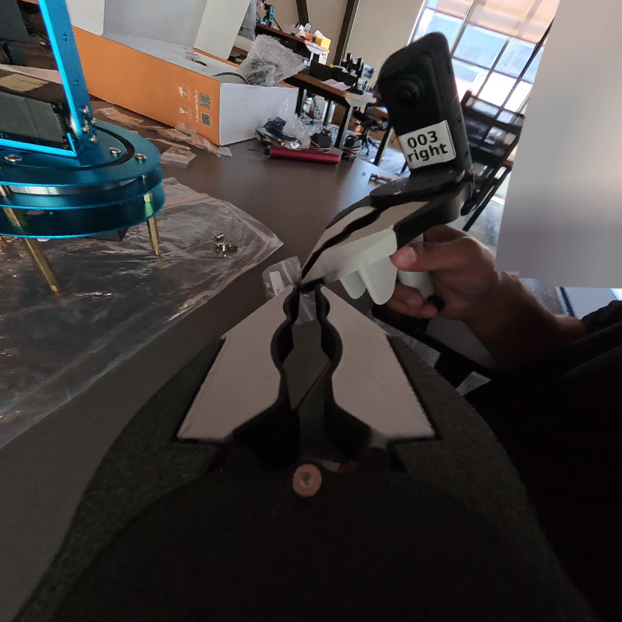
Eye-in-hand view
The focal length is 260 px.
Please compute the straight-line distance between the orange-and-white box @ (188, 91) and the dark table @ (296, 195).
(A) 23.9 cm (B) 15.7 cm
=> (A)
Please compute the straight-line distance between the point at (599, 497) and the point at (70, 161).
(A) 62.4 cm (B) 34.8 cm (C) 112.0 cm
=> (B)
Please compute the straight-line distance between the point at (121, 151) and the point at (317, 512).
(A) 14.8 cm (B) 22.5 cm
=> (B)
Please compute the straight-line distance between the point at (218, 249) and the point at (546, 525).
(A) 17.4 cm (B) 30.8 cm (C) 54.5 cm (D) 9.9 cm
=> (B)
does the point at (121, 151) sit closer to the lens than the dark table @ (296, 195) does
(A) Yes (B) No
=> (A)
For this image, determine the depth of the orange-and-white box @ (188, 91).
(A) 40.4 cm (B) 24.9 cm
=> (A)
